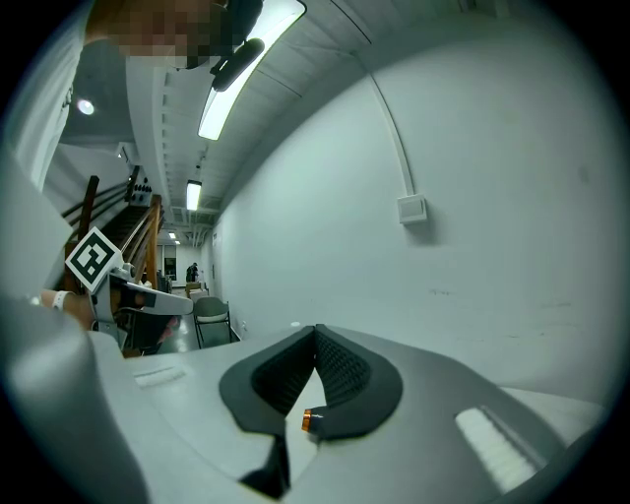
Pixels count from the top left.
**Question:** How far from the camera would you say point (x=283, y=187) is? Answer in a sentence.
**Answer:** I'd estimate 102.2 centimetres.

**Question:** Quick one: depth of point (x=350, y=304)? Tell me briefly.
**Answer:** Roughly 60.1 centimetres.

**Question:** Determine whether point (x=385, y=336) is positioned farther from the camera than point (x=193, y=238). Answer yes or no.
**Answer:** no

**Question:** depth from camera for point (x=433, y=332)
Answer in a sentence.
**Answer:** The depth is 36.6 centimetres.

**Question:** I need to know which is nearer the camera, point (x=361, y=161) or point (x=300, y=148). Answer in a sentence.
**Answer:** The closer one is point (x=361, y=161).

